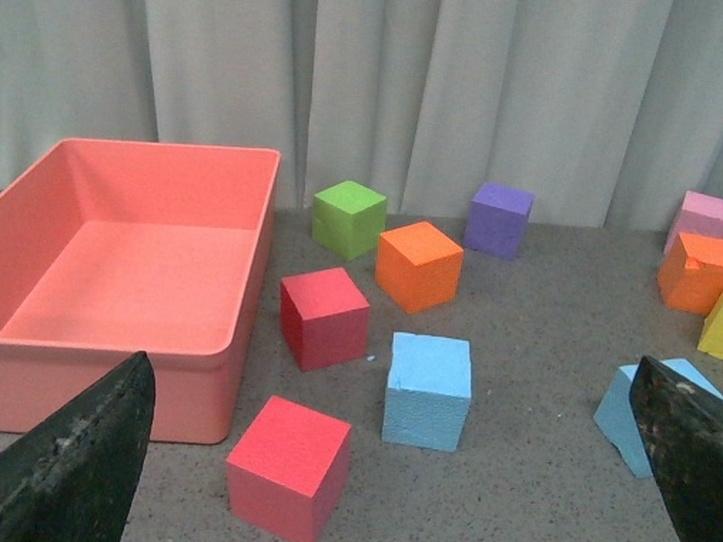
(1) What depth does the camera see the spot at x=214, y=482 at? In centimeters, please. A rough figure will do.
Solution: 40
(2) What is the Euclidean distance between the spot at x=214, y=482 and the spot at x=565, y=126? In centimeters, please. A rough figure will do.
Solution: 56
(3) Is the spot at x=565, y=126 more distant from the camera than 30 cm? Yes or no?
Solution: Yes.
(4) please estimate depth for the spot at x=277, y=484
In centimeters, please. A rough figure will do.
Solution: 34
